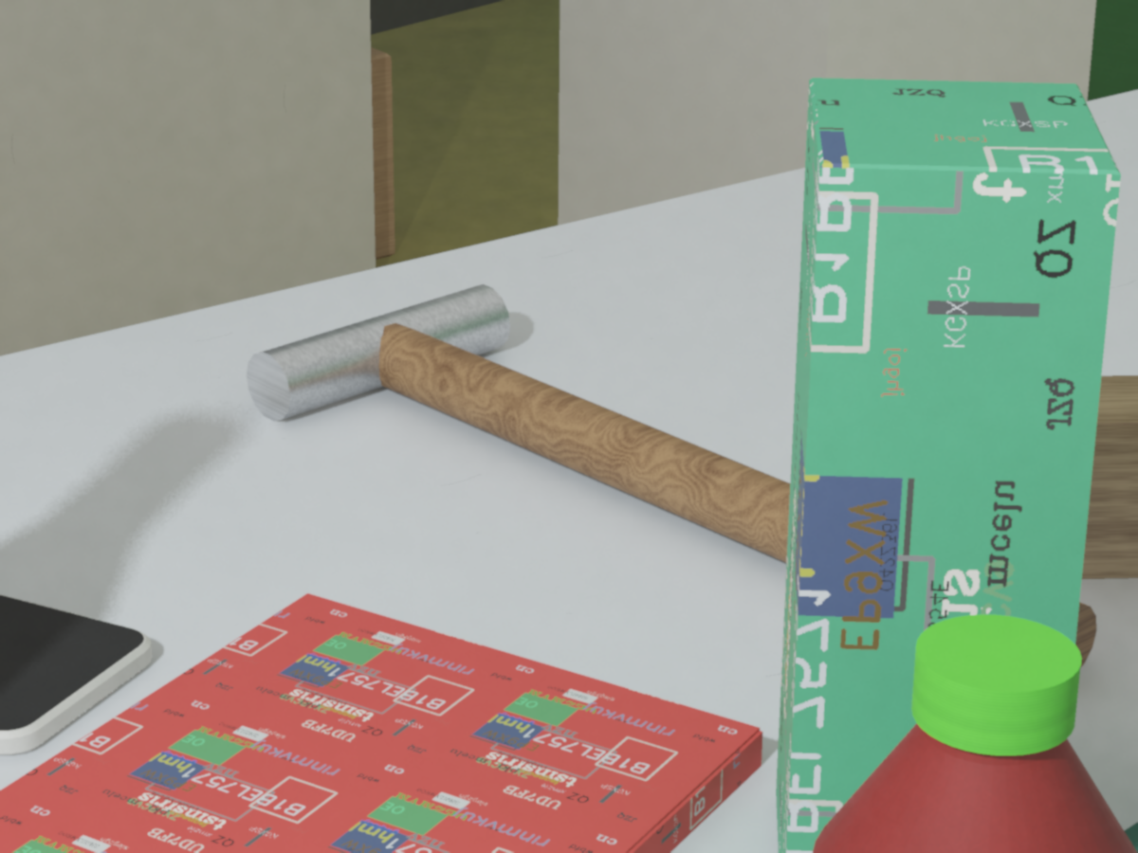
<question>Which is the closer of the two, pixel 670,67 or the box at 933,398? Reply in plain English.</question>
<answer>The box at 933,398, I think.</answer>
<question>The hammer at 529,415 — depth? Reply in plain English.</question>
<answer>Maybe 92.3 cm.</answer>
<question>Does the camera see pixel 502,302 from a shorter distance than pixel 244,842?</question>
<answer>Nope</answer>
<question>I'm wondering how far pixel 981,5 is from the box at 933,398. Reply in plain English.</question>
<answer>roughly 134.7 cm</answer>
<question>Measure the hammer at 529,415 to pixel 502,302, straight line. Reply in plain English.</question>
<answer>Looks like 10.8 cm.</answer>
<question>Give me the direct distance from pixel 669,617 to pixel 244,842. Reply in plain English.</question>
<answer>Around 19.4 cm, point to point.</answer>
